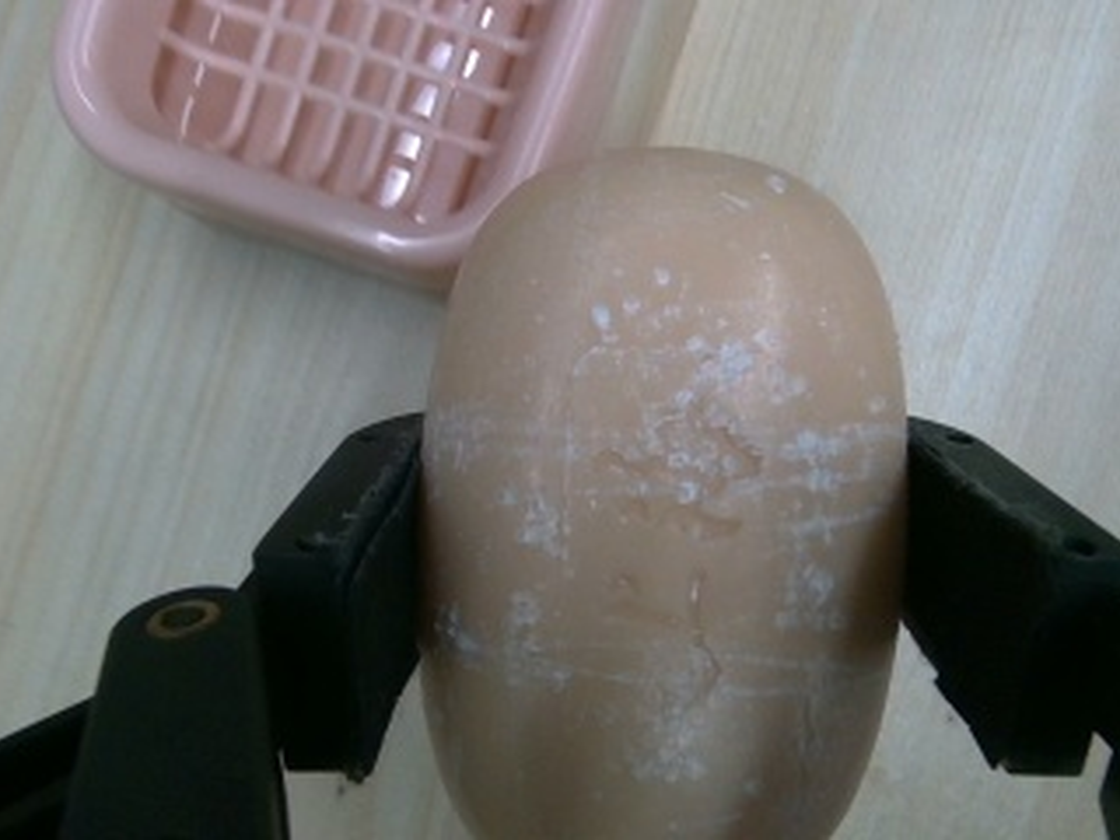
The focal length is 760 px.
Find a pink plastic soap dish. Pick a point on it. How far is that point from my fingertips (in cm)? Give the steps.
Where the fingertips would meet: pixel (653, 470), depth: about 11.4 cm
Pink plastic soap dish: pixel (344, 113), depth: about 11.7 cm
Ahead = object depth - fingertip depth = 11.7 - 11.4 = 0.3 cm
Right of the fingertips: about -4.7 cm
Down from the fingertips: about -5.5 cm
Total distance = sqrt(ahead^2 + right^2 + down^2) = sqrt(0.3^2 + (-4.7)^2 + (-5.5)^2) = 7.2 cm
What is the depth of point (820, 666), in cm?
7.7
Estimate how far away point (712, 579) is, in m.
0.07
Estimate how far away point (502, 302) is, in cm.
7.9
